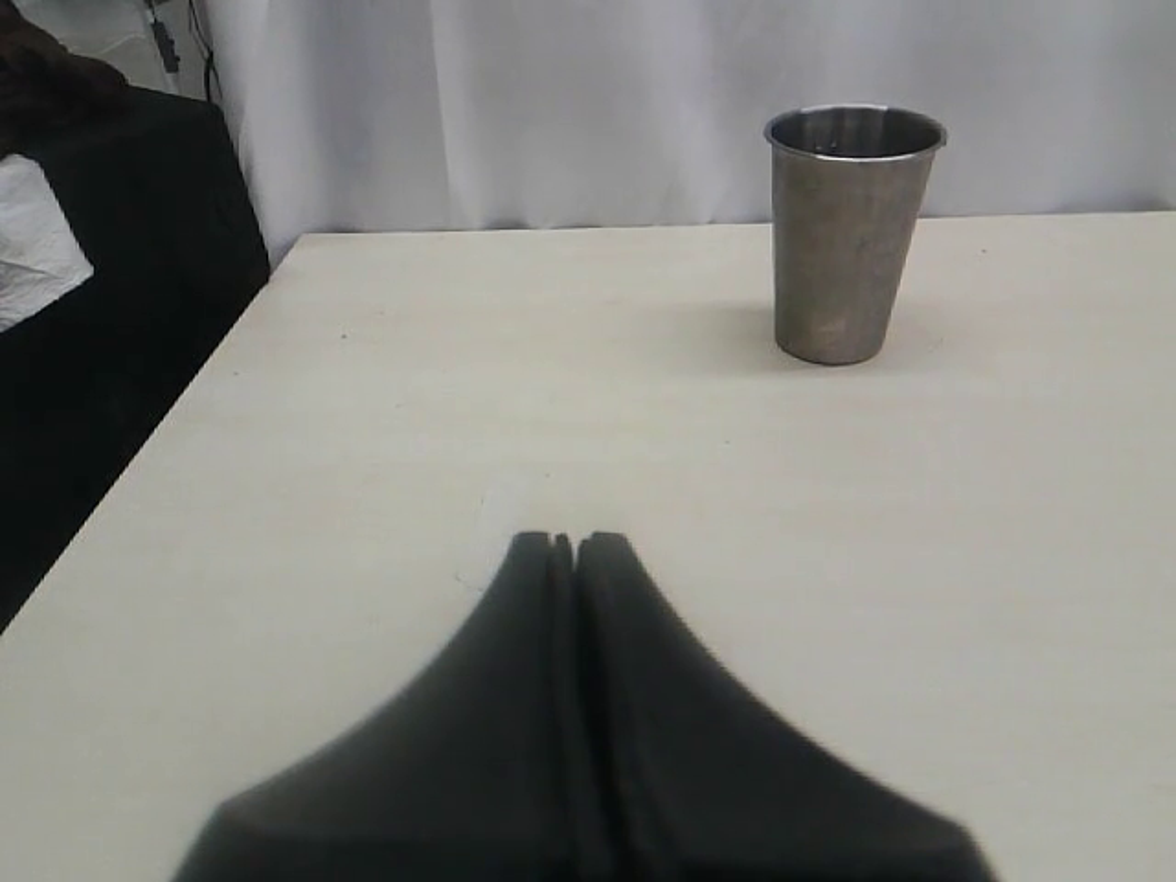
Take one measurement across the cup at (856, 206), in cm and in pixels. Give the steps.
Real span ≈ 14.0 cm
Endpoints: (856, 105), (856, 362)
Apparent span = 362 - 105 = 257 px
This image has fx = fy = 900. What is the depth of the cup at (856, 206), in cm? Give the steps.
Distance = focal length · real span / apparent span = 900 · 14.0 / 257 = 49.0 cm
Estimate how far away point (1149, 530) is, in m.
0.386
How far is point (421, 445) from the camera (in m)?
0.464
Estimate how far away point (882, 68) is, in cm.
61.6
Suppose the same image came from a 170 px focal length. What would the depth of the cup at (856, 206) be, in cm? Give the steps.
Distance = focal length · real span / apparent span = 170 · 14.0 / 257 = 9.3 cm
